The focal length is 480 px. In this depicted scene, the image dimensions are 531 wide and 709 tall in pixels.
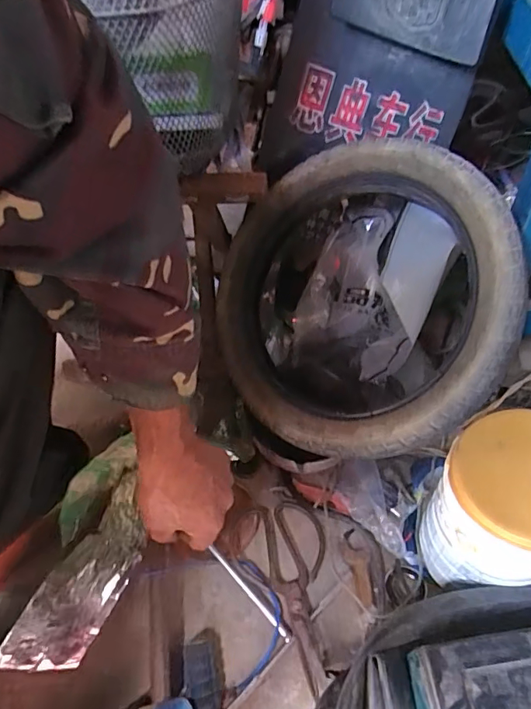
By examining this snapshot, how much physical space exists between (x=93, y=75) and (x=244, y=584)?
45.2cm

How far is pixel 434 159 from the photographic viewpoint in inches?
18.48

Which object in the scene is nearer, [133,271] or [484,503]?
[133,271]

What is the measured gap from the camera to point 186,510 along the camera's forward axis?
41.9 cm

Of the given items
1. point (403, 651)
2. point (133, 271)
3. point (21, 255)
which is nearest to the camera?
point (21, 255)

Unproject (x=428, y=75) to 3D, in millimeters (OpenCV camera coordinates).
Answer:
(173, -291, 509)

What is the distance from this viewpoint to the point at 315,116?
21.59 inches

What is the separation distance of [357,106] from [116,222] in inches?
14.70

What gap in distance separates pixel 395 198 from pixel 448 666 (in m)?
0.435

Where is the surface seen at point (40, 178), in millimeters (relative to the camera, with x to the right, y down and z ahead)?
(-98, -77, 222)

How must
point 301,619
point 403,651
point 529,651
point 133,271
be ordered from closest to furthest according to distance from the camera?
point 133,271 → point 529,651 → point 403,651 → point 301,619

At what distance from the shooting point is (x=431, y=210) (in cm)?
50.0

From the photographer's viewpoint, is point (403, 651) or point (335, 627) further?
point (335, 627)

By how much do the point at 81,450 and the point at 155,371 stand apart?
0.241 m

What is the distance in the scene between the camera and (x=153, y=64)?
411mm

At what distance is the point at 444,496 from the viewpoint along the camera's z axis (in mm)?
418

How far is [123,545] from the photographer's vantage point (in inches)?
19.73

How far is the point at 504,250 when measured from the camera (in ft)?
1.365

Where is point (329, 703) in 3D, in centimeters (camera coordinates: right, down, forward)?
(5.6, 30.4, 39.7)

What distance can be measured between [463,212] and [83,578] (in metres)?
0.506

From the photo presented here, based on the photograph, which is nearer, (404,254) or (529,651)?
(529,651)

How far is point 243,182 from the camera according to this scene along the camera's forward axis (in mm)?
460
